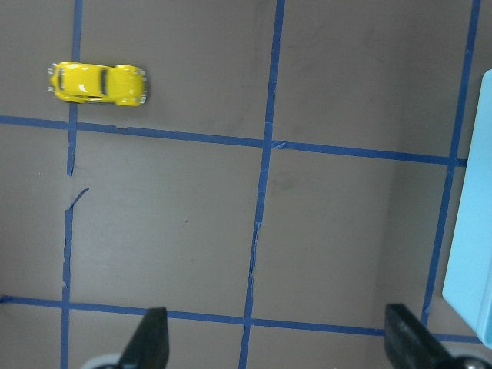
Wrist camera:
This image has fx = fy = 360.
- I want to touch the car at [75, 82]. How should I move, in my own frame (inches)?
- 8.5 inches left, 6.1 inches up, 10.8 inches forward.
